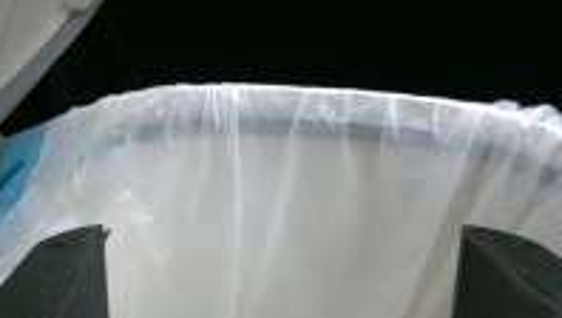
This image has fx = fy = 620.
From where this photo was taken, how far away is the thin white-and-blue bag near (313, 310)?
approx. 25.9 cm
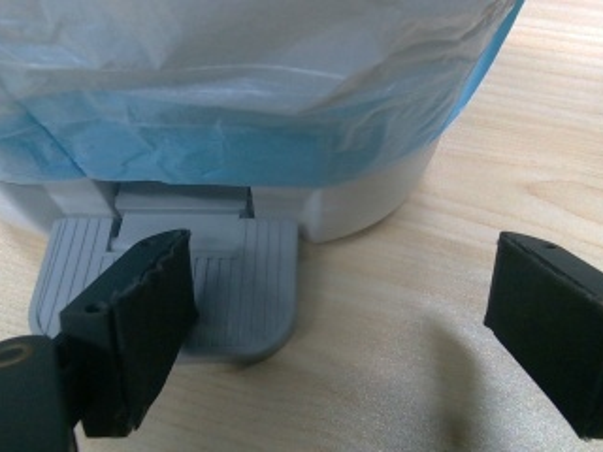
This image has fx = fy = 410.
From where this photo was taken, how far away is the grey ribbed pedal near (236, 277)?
approx. 9.4 cm
